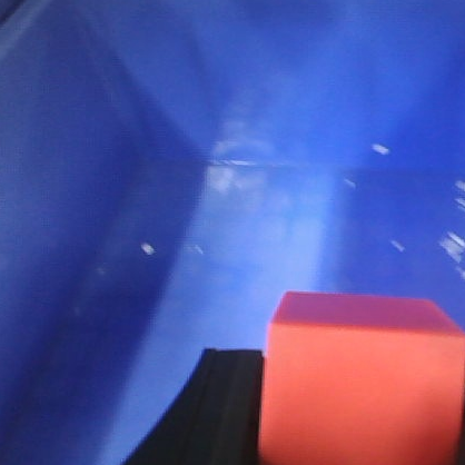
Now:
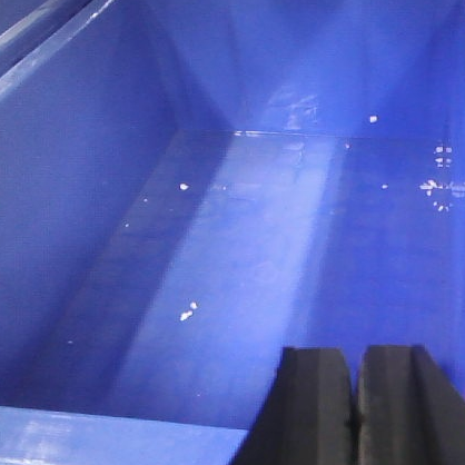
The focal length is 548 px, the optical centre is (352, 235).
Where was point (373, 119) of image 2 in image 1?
[382, 151]
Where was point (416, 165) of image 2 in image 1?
[437, 211]
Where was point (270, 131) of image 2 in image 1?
[254, 163]
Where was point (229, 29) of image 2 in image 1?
[193, 47]
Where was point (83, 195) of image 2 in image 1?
[10, 298]
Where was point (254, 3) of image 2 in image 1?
[222, 15]
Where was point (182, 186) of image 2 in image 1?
[147, 248]
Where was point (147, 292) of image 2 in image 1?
[102, 416]
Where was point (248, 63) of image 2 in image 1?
[221, 87]
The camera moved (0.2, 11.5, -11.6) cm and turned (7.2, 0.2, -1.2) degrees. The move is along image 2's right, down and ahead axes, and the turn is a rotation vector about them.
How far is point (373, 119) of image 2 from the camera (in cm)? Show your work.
Match in image 1: (382, 151)
Lens distortion: small
Corrected for the turn = (382, 151) rotated by (-7.2, -0.2, 1.2) degrees = (381, 221)
Shift in y = 221 - 119 = 102 px
Pixels from centre = 221 - 235 = -14 px
Depth = (focal length * move down - pixels from centre * move ahead) / shift = (548 * 11.5 - (-14) * (-11.6)) / 102 = (6302 - 162.4) / 102 = 6139.6 / 102 = 60.2 cm
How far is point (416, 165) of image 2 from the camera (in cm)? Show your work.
Match in image 1: (437, 211)
Lens distortion: small
Corrected for the turn = (437, 211) rotated by (-7.2, -0.2, 1.2) degrees = (435, 282)
Shift in y = 282 - 165 = 117 px
Pixels from centre = 282 - 235 = 47 px
Depth = (focal length * move down - pixels from centre * move ahead) / shift = (548 * 11.5 - 47 * (-11.6)) / 117 = (6302 - (-545.2)) / 117 = 6847.2 / 117 = 58.5 cm
